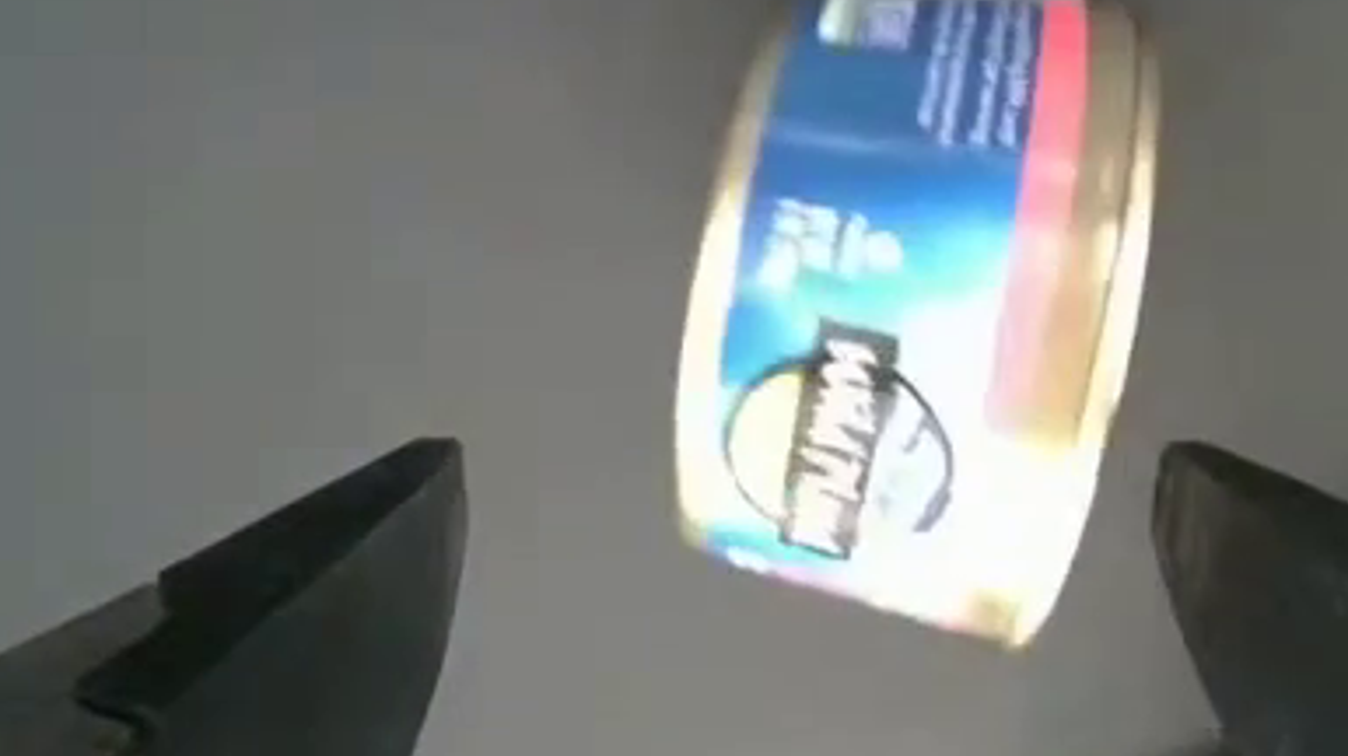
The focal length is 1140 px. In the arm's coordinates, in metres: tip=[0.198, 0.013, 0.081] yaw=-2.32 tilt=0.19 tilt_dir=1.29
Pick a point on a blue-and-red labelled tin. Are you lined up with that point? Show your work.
Blue-and-red labelled tin: at (929, 218)
Where the gripper would land: (833, 434)
Error right in the image ≈ 0.008 m
Error up in the image ≈ 0.022 m
Image right, in the arm's axes = (cos(yaw), sin(yaw)) = (cos(-2.32), sin(-2.32)) = (-0.681, -0.732)
Image up, in the arm's axes = (-sin(yaw), cos(yaw)) = (0.732, -0.681)
Move = error right · image right + error up · image up = 0.008 · (-0.681, -0.732) + 0.022 · (0.732, -0.681) = (0.011, -0.021) m
New position = tip + move = (0.198, 0.013) + (0.011, -0.021) = (0.209, -0.008) m
Distance to move = √(0.011² + (-0.021)²) = 0.024 m
Lined up (within 0.02 m)? 0.024 ≥ 0.02, so no
